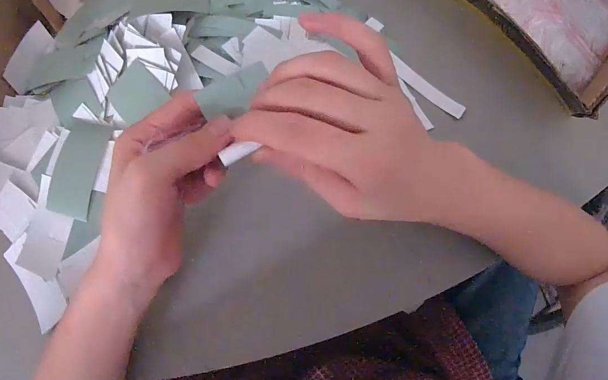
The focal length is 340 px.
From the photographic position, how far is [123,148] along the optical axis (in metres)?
0.191

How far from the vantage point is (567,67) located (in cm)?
28.9

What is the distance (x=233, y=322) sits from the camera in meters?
0.261

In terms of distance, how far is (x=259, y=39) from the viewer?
31.8 cm

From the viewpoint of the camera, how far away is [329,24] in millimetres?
173

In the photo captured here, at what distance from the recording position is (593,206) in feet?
0.931

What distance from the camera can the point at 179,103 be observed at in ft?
0.684

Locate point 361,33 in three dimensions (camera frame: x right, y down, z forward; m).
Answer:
(0.033, -0.087, 0.176)

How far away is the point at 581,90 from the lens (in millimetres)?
285

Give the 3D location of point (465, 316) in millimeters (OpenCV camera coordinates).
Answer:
(232, 187, 432)

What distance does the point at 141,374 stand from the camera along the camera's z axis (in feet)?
0.836

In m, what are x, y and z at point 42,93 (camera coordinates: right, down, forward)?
(-0.311, -0.107, 0.307)
